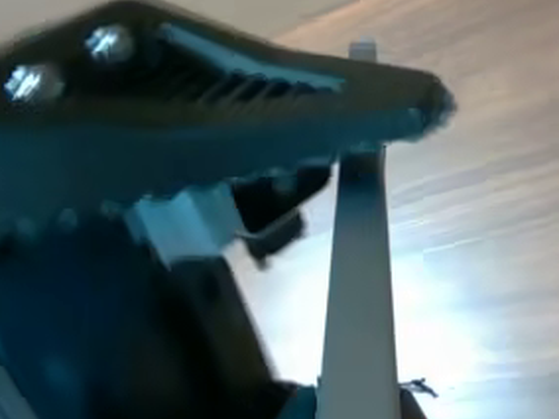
The point at <508, 85> is at a depth of 20.1 inches.
The point at <14, 83> appears at a camera distance of 4.2 inches.
Relative to the camera, the point at <105, 402> sits at a depth of 5.5 inches.
Relative to the camera, the point at <56, 34> sits at a depth of 4.8 inches.
Of the two, the point at <67, 313> and the point at <162, 406>, the one nearest the camera is the point at <67, 313>.
